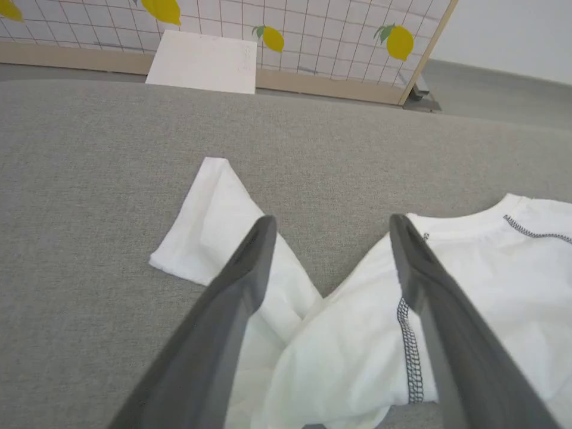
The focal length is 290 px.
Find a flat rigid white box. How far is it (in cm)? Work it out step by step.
Position in the image: (201, 61)
Endpoints: (154, 56), (255, 67)
Size in the image = sqrt((255 - 154)^2 + (67 - 56)^2) = 102 px
Physical size ≈ 22.0 cm
Depth = focal length * physical size / size in the image = 290 * 22.0 / 102 = 62.5 cm
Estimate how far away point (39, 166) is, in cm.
21.7
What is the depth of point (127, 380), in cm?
16.0
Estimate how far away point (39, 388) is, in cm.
15.0
